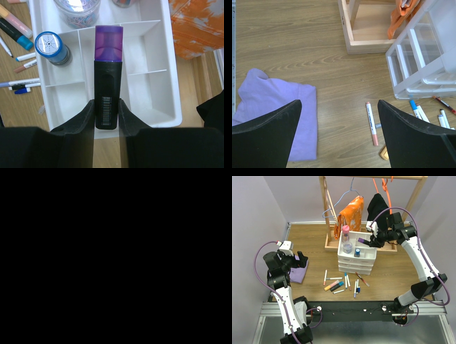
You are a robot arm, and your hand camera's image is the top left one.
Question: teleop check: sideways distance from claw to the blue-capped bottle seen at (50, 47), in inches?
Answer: 2.3 in left

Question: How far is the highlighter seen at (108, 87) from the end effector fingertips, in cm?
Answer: 2.4 cm

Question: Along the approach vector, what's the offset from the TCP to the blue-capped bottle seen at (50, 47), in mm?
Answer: 41 mm

